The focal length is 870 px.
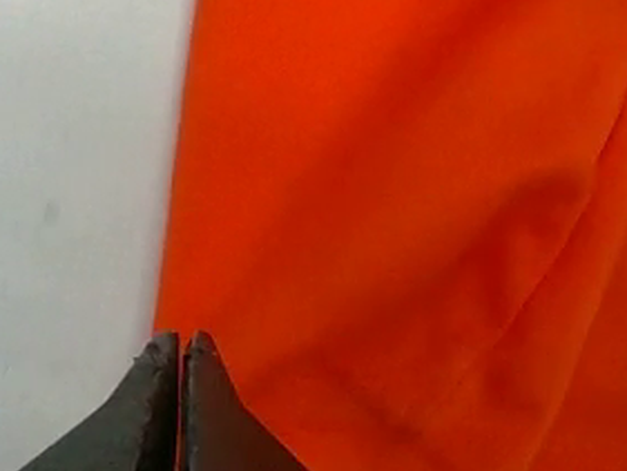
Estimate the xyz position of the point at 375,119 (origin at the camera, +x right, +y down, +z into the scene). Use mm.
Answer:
(17, -32, 245)

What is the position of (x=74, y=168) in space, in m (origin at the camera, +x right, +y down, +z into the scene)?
(-0.068, -0.019, 0.244)

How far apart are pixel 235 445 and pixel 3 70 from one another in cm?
17.7

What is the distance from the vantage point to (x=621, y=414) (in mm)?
261

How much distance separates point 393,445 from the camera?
25.1 centimetres

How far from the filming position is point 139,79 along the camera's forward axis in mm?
244

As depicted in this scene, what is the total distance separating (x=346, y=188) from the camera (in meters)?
0.24

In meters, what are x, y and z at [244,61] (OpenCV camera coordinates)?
(-0.020, -0.049, 0.244)

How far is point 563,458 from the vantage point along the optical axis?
260 millimetres

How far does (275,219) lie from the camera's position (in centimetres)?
24.3

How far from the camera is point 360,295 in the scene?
24.6 cm

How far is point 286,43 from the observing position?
0.800ft

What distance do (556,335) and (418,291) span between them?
4.1cm

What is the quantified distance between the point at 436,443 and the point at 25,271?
128 mm

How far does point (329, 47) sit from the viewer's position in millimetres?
244

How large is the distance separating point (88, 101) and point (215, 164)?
4.0 centimetres

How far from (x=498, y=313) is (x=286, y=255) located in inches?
2.43

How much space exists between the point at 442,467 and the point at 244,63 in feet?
0.42
